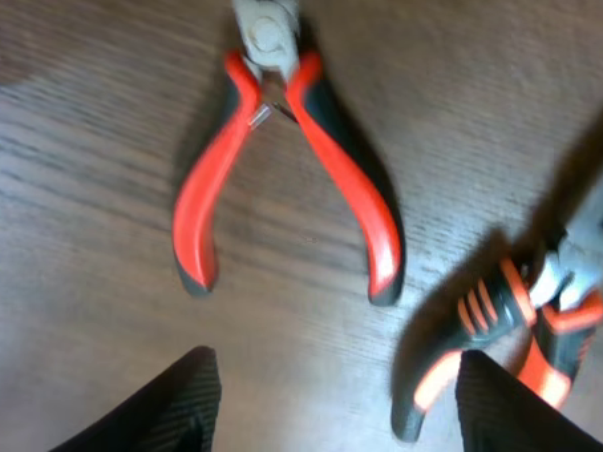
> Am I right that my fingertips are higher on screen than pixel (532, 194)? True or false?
false
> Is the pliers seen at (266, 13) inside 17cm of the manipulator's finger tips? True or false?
true
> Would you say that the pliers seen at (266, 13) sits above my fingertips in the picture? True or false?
true
